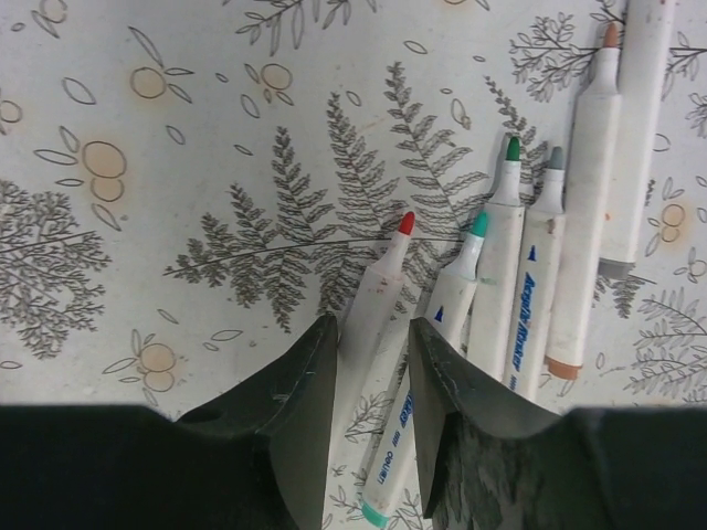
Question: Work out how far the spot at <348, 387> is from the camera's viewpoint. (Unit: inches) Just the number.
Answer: 6.3

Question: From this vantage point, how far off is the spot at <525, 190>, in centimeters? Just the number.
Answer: 15.0

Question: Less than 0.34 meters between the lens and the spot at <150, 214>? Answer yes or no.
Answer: yes

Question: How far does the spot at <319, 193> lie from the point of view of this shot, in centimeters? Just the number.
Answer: 14.3

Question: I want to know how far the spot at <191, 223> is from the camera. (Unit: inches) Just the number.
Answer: 5.5

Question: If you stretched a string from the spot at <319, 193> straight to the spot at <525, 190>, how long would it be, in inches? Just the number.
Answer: 2.6

